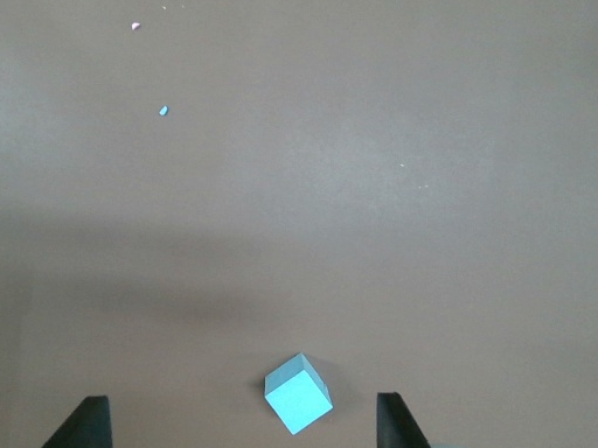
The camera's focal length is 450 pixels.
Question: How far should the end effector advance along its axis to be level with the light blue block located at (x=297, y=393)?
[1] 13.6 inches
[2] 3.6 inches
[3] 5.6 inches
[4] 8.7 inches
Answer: [1]

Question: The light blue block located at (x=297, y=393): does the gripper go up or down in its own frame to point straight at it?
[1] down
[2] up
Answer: [1]

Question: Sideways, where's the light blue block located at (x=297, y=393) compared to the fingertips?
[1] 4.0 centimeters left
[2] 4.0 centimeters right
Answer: [2]

